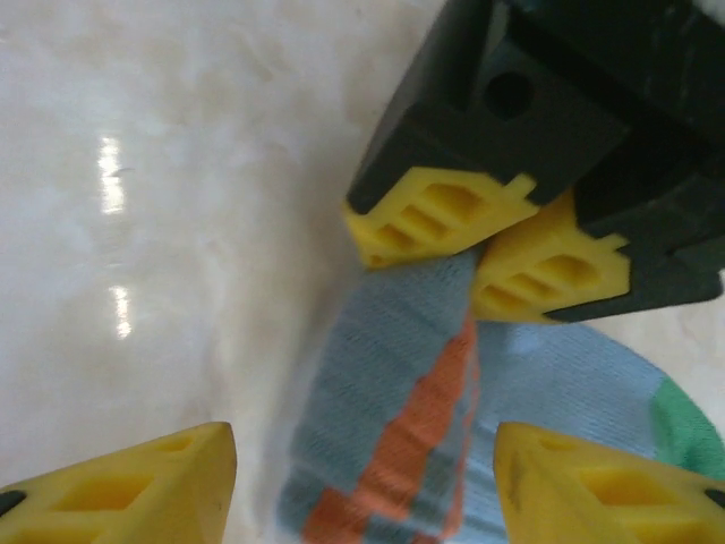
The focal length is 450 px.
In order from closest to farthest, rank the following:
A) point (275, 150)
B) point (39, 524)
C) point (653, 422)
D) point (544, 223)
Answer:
point (39, 524), point (544, 223), point (275, 150), point (653, 422)

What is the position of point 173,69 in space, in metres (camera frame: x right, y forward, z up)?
(-0.051, 0.120, 0.056)

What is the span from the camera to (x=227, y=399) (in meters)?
0.110

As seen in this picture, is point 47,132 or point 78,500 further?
point 47,132

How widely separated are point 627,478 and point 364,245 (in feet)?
0.216

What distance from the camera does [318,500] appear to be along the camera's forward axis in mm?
89

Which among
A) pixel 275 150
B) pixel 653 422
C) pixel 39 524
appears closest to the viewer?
pixel 39 524

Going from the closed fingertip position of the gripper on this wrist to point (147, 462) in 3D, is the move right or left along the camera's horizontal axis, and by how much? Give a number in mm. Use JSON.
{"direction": "left", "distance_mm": 35}

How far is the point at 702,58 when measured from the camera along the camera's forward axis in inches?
1.65

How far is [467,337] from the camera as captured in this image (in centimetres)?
9.6

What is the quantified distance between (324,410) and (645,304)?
64mm

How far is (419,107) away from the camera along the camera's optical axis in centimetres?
5.7

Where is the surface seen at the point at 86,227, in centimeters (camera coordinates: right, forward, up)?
(-6.4, 10.2, 1.2)

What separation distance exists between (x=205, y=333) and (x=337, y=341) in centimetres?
3.5

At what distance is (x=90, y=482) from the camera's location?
0.066 metres

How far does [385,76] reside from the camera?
0.156 metres

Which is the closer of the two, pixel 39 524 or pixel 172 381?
pixel 39 524

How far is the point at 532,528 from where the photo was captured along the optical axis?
7.8cm

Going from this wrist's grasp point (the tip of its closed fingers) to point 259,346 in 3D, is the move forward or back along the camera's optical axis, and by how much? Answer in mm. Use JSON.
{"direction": "forward", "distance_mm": 23}

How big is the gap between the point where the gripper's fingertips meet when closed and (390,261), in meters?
0.041

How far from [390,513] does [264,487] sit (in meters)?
0.037

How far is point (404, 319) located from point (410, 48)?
0.117 metres

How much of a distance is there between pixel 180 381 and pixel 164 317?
0.051ft

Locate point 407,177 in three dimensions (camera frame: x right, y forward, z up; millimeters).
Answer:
(7, 70, 16)

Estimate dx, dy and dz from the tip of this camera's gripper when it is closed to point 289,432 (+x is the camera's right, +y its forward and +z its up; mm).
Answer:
(-20, 22, -5)

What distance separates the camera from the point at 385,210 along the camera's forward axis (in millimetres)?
83
